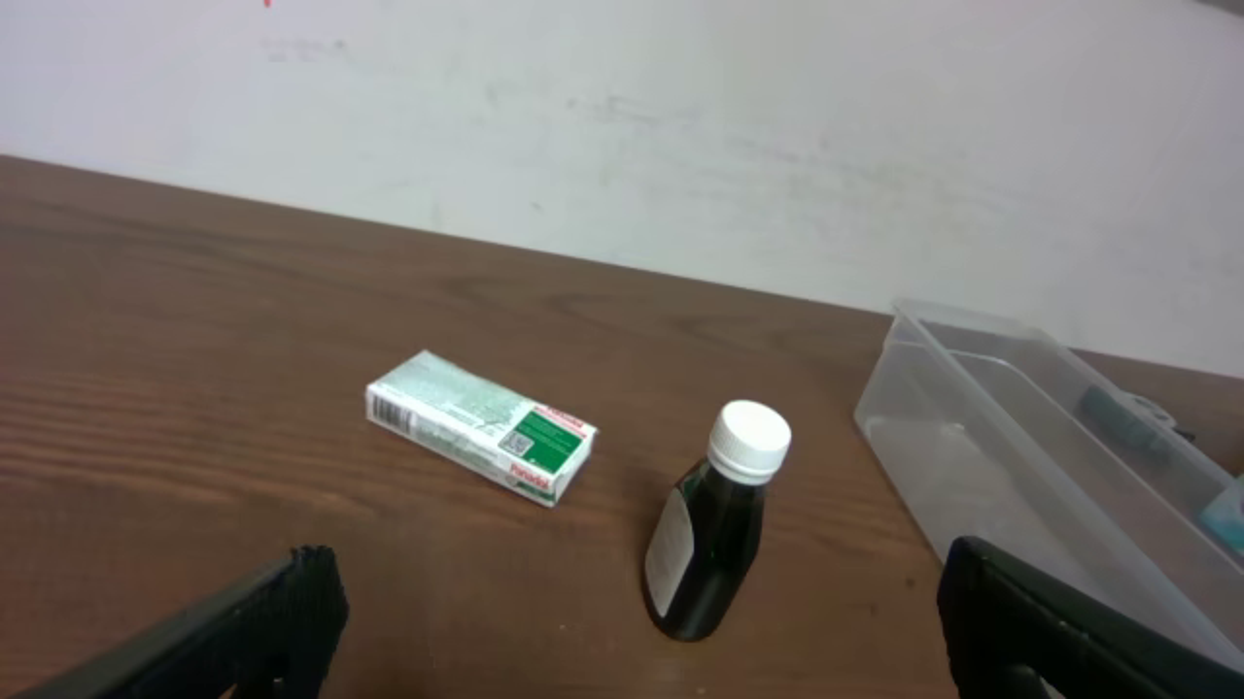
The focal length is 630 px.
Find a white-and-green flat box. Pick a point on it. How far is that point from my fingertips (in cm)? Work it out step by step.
Where the fingertips would meet: at (619, 573), depth ≈ 9.5 cm
White-and-green flat box: at (481, 426), depth ≈ 33.8 cm
Forward = object depth - fingertip depth = 33.8 - 9.5 = 24.3 cm
Right of the fingertips ≈ -7.7 cm
Down from the fingertips ≈ 0.7 cm
Straight-line distance = √(forward² + right² + down²) = √(24.3² + (-7.7)² + 0.7²) = 25.5 cm
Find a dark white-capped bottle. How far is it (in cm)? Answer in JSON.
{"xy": [716, 525], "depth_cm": 25.8}
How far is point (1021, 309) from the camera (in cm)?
71.0
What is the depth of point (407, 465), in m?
0.340
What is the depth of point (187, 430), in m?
0.325
